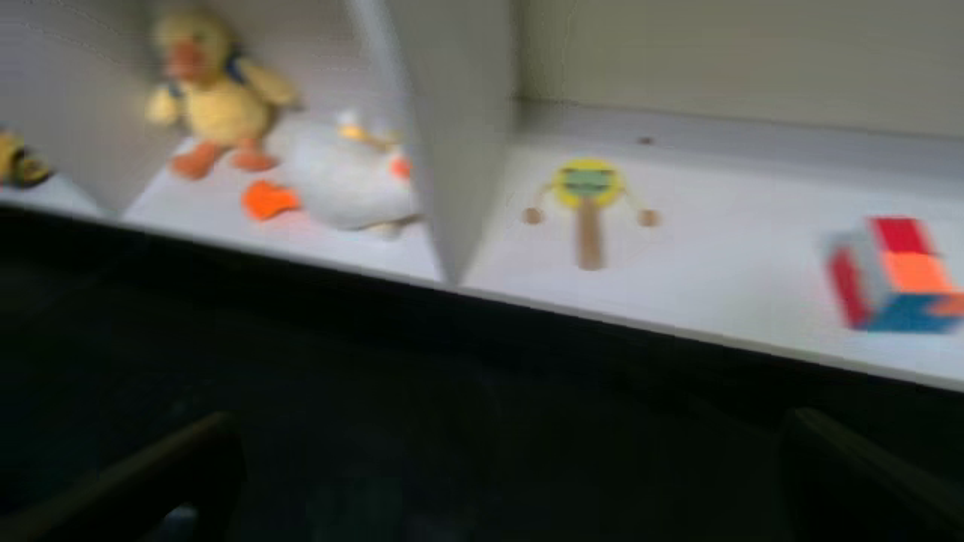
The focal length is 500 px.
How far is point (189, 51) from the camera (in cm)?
38.6
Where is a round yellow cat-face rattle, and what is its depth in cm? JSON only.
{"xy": [588, 185], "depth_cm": 38.6}
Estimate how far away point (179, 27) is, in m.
0.384
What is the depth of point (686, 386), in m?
0.387
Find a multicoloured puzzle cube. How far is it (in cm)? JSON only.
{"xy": [898, 294], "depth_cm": 26.5}
